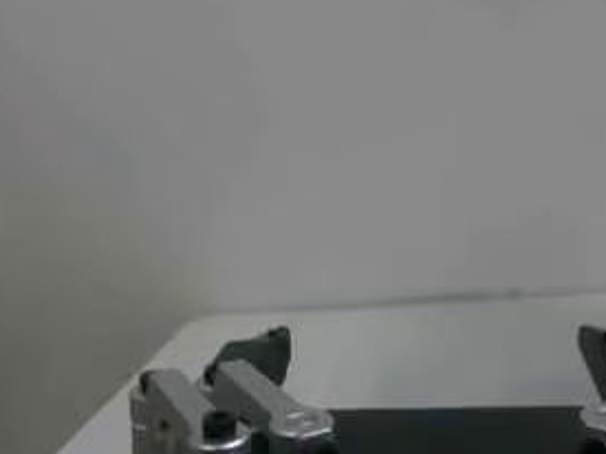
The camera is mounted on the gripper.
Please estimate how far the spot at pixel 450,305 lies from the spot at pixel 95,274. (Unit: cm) 36.8
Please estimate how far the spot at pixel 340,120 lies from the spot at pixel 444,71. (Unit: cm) 10.9
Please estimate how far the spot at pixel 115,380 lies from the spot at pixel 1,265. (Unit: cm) 17.0
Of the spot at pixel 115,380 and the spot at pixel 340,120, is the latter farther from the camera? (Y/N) N
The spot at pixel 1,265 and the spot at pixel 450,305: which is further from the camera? spot at pixel 1,265
